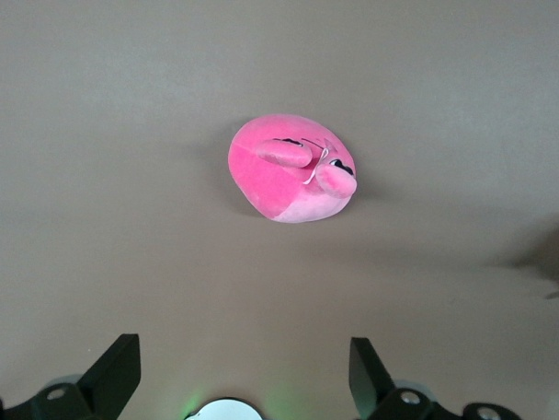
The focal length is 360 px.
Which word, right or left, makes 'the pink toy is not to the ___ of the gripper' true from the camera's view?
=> left
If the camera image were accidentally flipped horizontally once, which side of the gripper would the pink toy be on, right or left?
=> left
